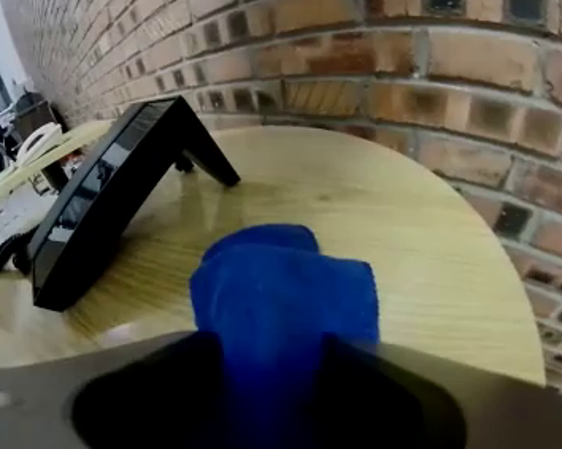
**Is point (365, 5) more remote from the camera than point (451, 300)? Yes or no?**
Yes

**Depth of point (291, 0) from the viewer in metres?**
0.239

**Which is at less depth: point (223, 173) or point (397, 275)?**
point (397, 275)

